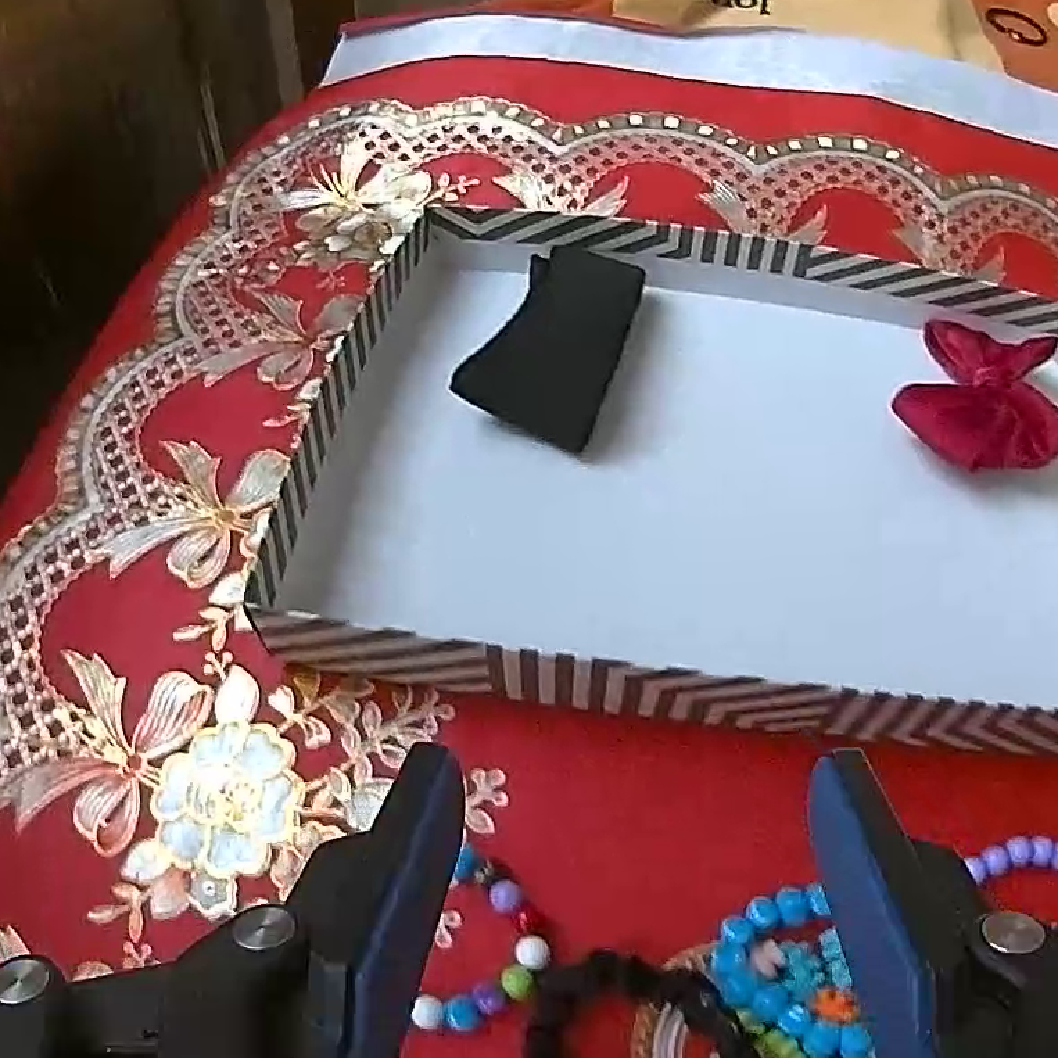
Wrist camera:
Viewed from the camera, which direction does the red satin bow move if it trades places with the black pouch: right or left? left
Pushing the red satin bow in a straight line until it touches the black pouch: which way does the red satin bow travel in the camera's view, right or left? left
